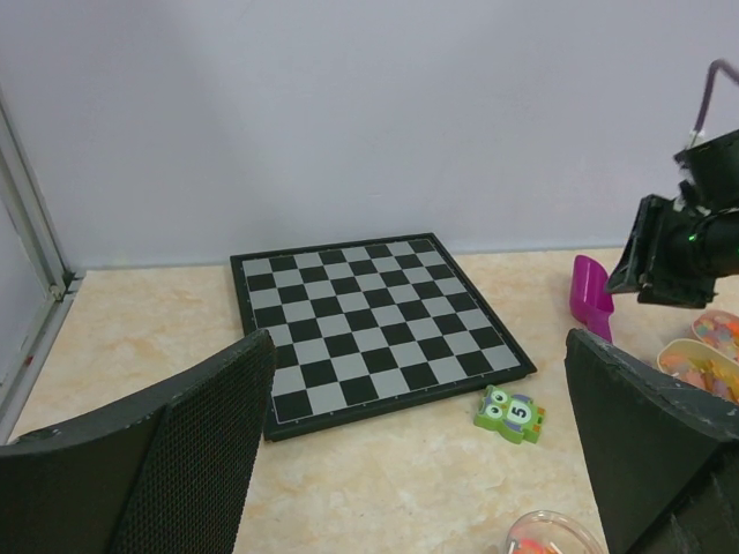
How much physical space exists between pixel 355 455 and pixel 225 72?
0.472 m

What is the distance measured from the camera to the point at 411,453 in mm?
509

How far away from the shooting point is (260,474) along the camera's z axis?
48.5cm

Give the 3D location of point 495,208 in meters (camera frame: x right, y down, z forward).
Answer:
(0.207, -0.112, 0.796)

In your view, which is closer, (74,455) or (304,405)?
(74,455)

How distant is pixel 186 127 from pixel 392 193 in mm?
290

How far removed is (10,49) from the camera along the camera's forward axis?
58.5 cm

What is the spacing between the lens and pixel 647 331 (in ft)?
2.201

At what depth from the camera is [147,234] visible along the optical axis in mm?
740

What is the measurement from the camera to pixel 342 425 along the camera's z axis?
53.3 centimetres

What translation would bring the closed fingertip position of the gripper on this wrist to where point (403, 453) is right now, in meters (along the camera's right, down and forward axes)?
(0.020, 0.161, 0.360)

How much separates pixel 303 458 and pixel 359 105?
44.5cm

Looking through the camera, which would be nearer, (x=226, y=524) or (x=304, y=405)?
(x=226, y=524)

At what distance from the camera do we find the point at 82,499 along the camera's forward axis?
67mm

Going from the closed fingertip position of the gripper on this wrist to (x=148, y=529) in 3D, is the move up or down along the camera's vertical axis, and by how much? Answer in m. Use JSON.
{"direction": "down", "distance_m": 0.020}

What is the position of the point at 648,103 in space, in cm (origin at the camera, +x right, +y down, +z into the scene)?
(42.6, -26.6, 71.8)

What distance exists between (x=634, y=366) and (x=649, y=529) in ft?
0.110

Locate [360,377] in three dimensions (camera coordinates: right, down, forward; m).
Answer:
(-0.008, 0.113, 0.560)

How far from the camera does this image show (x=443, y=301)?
67.4 cm

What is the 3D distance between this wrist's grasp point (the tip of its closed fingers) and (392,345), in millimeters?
459

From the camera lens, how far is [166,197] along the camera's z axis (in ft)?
2.334

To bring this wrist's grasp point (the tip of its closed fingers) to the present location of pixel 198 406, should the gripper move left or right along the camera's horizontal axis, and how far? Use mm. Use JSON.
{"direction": "left", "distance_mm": 48}

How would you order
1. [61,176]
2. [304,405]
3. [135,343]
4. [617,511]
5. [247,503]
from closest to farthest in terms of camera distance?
[617,511], [247,503], [304,405], [135,343], [61,176]

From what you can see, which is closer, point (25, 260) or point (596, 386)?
point (596, 386)

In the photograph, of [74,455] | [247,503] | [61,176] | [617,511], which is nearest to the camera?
[74,455]

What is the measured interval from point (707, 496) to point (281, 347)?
0.543 metres
